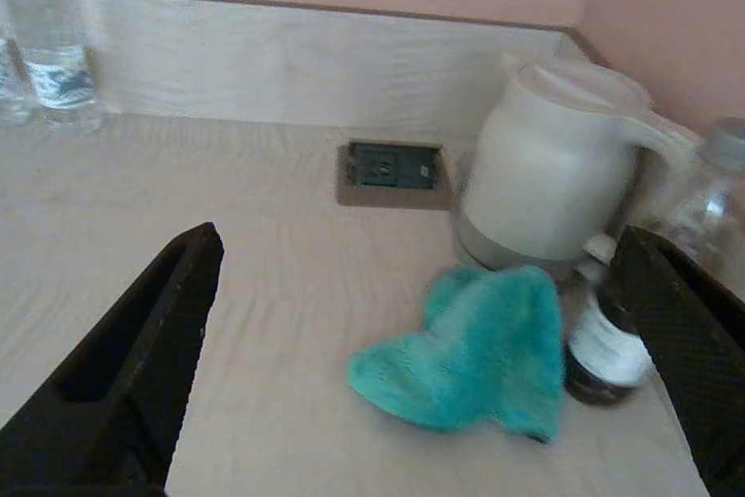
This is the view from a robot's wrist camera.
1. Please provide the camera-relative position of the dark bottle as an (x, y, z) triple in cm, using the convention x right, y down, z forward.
(16.6, 7.4, 37.5)
